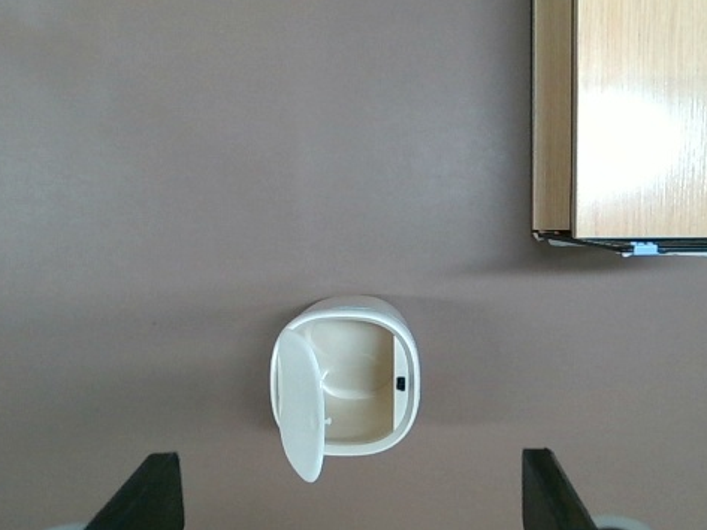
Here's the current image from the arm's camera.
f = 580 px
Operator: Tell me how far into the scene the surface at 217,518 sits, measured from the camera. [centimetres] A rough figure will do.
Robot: From where the picture was taken, the surface at 217,518 is about 68 cm away.
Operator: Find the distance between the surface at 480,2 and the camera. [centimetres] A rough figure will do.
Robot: The depth of the surface at 480,2 is 61 cm.
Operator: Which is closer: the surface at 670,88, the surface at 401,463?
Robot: Depth-wise, of the surface at 670,88 and the surface at 401,463, the nearer is the surface at 670,88.
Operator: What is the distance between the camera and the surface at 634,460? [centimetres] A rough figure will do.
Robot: The distance between the lens and the surface at 634,460 is 64 cm.
